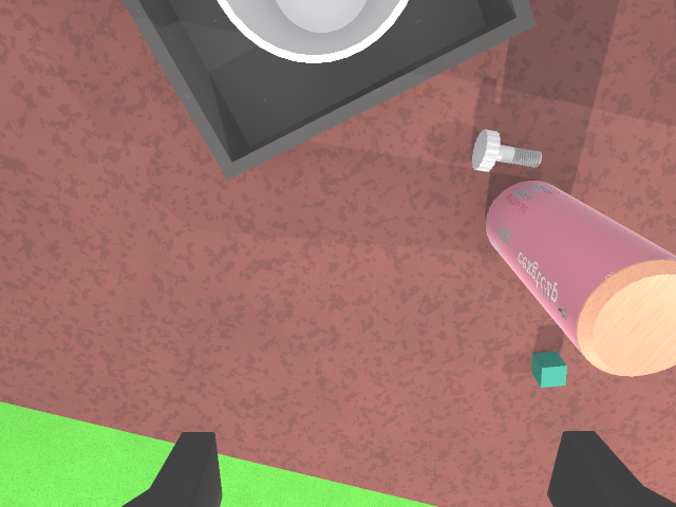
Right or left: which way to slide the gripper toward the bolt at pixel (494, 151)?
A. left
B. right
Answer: B
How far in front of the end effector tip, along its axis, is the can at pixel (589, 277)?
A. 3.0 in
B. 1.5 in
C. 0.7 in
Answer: A
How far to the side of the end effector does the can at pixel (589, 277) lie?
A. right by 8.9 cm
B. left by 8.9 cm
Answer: A
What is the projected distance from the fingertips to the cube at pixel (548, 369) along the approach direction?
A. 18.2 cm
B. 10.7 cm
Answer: A
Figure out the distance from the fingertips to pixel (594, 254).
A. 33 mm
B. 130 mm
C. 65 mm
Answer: B
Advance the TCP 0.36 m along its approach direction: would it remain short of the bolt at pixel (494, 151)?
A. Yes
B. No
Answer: B
